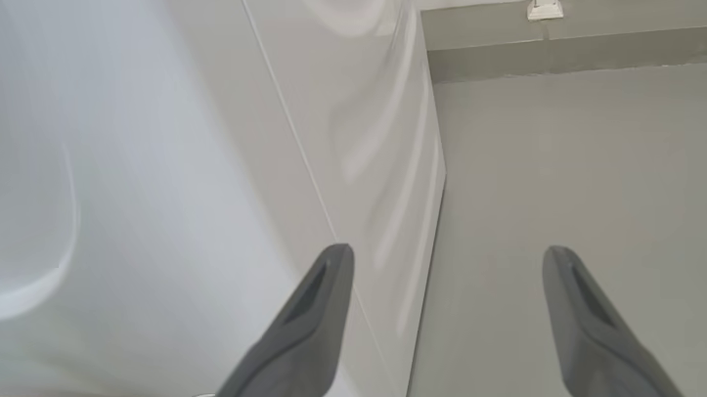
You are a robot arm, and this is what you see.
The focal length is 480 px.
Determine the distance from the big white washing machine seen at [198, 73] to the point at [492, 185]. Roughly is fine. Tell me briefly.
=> Estimated: 23 inches.
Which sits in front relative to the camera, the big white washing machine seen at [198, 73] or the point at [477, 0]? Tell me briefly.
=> Closer: the big white washing machine seen at [198, 73]
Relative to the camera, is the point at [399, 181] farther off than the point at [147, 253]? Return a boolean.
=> true
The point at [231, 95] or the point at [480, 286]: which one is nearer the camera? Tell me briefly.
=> The point at [231, 95], it seems.
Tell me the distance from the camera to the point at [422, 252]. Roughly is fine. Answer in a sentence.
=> That's 23 inches.
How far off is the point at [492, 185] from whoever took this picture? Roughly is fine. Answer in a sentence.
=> The point at [492, 185] sits about 29 inches away.
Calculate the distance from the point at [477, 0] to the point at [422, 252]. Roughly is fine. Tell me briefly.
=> About 31 inches, straight-line.
